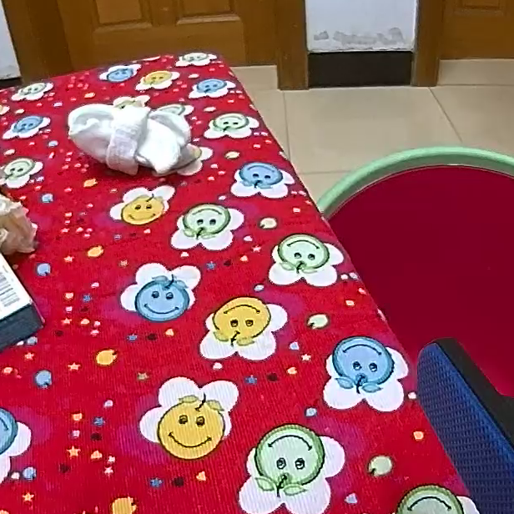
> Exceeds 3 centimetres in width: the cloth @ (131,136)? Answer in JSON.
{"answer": true}
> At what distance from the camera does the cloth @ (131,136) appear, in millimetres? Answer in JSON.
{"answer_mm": 316}
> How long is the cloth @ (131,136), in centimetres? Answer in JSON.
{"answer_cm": 7.5}
